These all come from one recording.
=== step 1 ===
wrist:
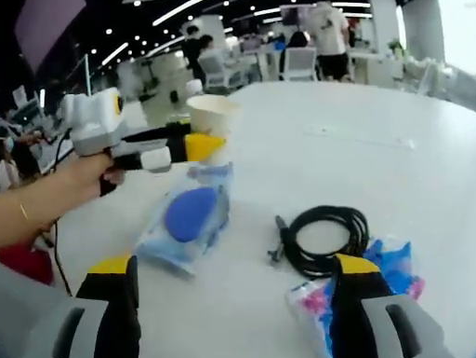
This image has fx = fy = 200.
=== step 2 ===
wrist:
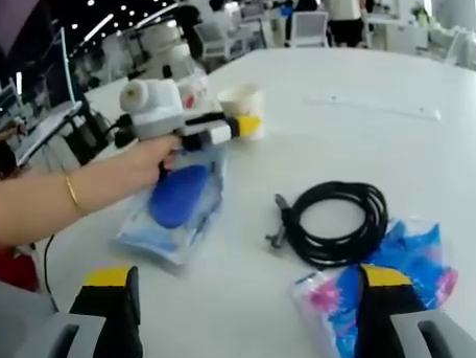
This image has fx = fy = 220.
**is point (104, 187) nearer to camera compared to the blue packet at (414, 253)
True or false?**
False.

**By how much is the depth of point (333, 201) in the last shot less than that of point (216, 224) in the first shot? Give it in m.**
0.04 meters.

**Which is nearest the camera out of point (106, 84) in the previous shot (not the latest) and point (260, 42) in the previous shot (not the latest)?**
Point (260, 42) in the previous shot (not the latest).

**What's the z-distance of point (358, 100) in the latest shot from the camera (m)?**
0.39 meters.

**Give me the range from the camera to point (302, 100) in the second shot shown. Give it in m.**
0.43 meters.

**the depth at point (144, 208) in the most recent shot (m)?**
0.29 meters.

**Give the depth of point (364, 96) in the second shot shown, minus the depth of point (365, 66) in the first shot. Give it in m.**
-1.64 meters.

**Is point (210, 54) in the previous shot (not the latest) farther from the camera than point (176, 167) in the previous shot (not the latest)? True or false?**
True.

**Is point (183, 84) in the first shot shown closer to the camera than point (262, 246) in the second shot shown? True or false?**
False.

